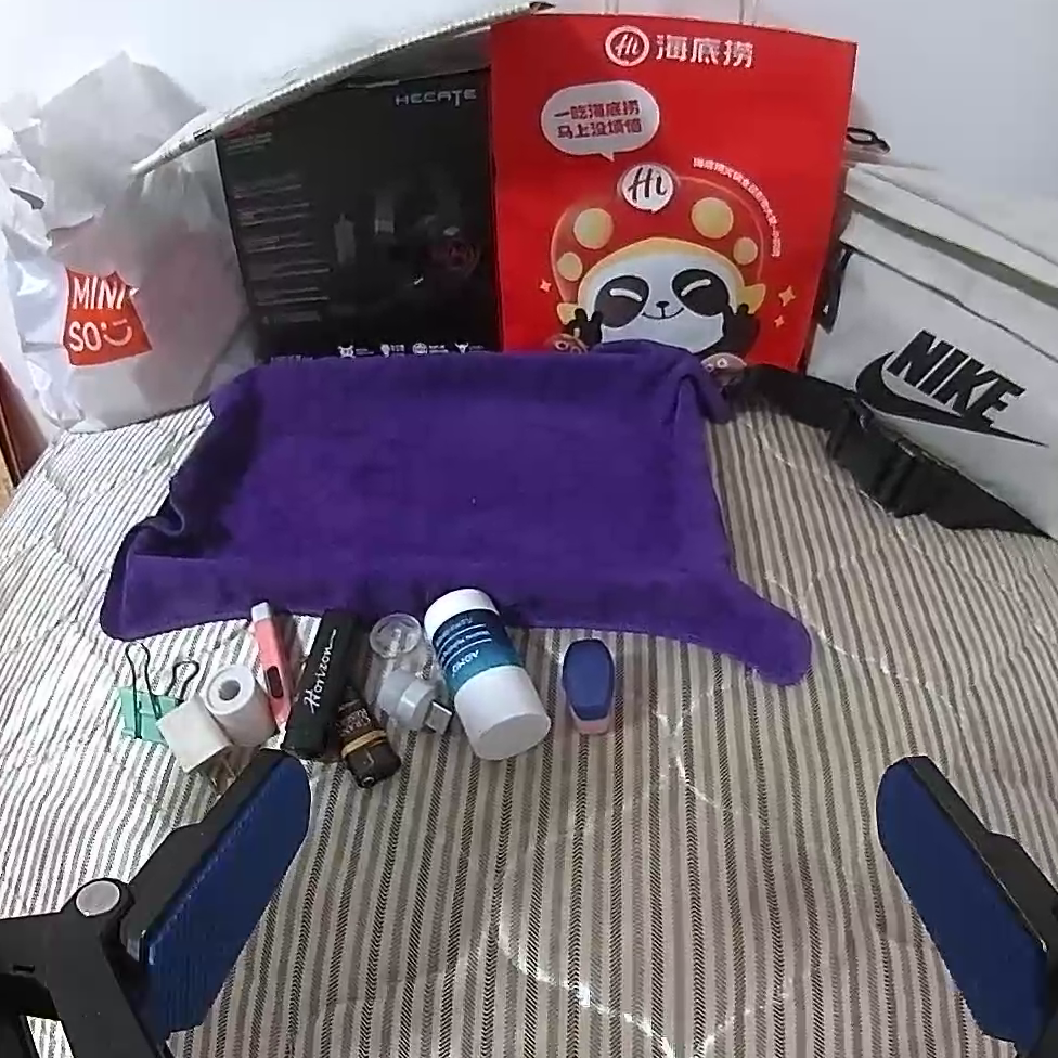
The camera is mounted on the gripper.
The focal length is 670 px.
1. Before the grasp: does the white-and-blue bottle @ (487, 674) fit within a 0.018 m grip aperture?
No.
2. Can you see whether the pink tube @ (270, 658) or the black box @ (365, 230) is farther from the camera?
My answer is the black box.
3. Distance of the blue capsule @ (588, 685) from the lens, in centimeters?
27.7 cm or so.
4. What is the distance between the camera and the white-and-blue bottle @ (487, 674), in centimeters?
That's 27.9 cm.
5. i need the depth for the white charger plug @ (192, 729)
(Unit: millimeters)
About 261 mm.
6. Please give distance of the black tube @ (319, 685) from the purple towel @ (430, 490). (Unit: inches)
About 6.1 in apart.
